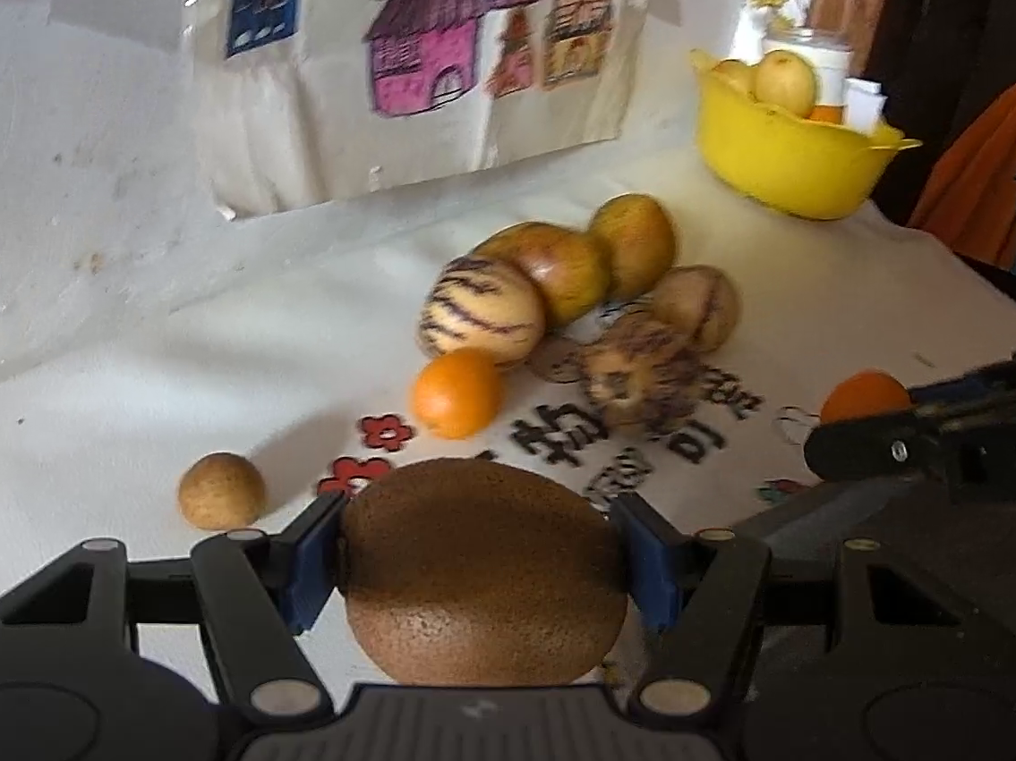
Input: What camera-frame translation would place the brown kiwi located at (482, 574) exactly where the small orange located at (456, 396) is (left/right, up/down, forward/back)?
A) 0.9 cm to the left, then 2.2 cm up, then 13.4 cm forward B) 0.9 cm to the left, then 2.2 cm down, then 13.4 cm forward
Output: A
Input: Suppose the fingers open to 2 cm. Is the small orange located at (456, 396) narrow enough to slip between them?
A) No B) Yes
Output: A
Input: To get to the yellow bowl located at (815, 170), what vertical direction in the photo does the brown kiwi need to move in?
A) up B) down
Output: A
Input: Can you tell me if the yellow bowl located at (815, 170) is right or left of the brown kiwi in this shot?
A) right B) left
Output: A
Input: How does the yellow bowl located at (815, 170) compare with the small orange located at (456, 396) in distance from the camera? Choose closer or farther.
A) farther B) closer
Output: A
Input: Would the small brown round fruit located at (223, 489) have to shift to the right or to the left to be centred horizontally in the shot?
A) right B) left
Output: A
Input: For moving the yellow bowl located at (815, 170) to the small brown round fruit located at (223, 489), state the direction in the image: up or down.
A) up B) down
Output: B
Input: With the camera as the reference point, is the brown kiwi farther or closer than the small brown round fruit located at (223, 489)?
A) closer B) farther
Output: A
